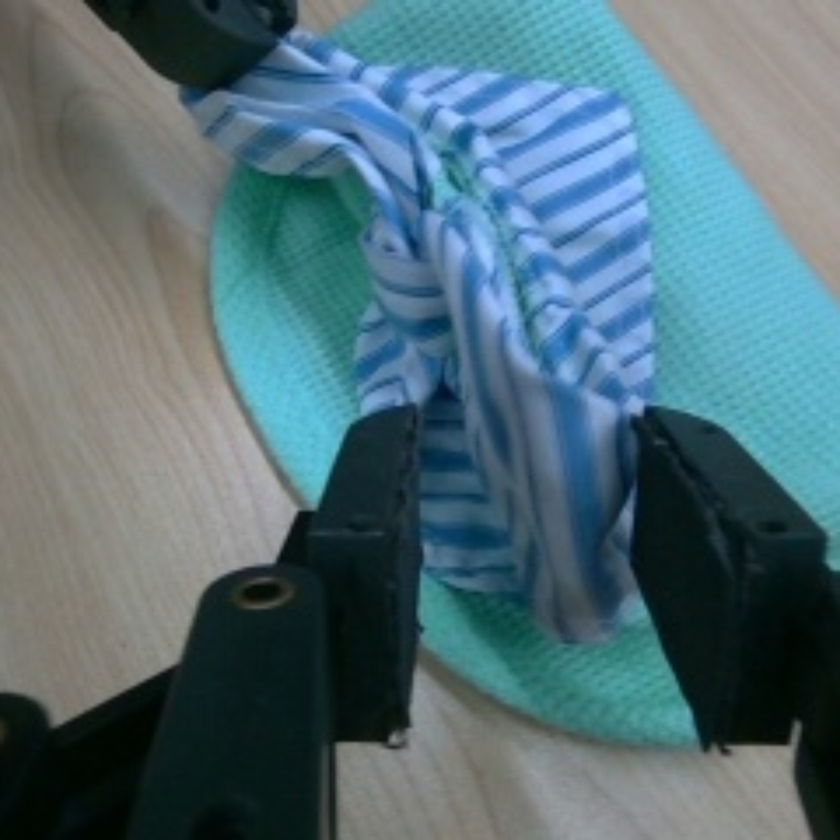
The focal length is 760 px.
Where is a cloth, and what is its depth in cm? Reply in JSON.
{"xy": [495, 162], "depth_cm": 12.4}
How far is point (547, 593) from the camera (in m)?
0.105
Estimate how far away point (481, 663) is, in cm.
13.4
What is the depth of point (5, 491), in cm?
13.8
